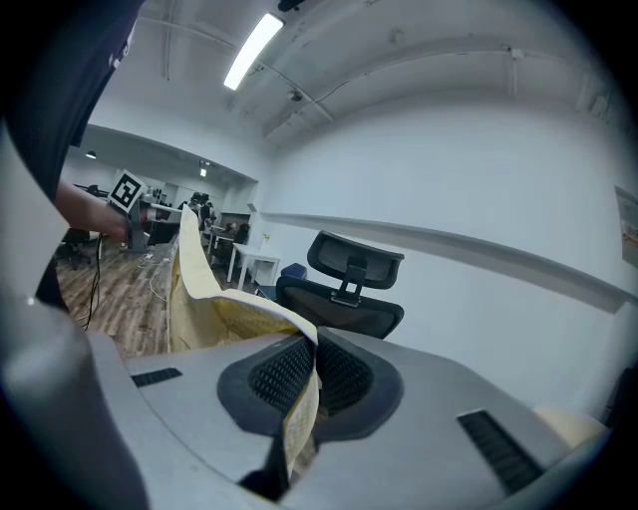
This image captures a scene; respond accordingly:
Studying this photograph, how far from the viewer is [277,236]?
2690 millimetres

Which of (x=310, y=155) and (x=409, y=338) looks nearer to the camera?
(x=409, y=338)

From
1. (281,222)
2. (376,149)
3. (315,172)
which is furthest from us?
(281,222)

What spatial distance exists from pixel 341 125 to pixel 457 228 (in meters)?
2.01

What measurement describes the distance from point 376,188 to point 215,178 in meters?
5.93

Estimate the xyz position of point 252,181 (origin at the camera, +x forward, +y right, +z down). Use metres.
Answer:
(3.155, -1.544, -1.688)

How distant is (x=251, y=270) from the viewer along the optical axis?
3234 mm

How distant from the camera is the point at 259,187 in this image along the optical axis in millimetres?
3090

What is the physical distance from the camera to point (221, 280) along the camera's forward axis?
271.9cm

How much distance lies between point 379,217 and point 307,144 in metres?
1.99

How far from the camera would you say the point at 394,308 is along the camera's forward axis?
20.86 inches

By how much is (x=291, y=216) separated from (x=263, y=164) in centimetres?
171.1

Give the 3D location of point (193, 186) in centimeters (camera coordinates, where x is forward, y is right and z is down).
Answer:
(452.0, -479.9, -258.8)

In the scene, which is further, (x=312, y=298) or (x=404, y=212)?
(x=404, y=212)

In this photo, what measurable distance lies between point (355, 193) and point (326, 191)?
43.7cm

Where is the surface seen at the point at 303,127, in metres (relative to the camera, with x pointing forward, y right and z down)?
(2.273, -0.281, -2.305)

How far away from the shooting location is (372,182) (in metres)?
1.34

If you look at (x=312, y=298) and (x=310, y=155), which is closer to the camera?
(x=312, y=298)

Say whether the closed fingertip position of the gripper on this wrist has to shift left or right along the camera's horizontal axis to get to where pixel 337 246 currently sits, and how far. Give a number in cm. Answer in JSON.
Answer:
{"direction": "right", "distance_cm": 6.9}

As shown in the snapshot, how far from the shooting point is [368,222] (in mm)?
1397

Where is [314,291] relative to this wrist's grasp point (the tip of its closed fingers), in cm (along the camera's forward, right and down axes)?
(43.6, -0.9, 8.4)

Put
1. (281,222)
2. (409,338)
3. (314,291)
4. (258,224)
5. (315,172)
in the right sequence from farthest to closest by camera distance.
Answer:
(258,224)
(281,222)
(315,172)
(409,338)
(314,291)

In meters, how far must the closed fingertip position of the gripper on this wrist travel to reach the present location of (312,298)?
0.46

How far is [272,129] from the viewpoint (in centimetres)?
247.3

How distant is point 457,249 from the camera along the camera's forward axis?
2.886 ft

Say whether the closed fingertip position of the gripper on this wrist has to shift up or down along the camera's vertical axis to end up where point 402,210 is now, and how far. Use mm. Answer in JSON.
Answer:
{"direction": "up", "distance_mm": 408}

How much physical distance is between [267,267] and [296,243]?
878 millimetres
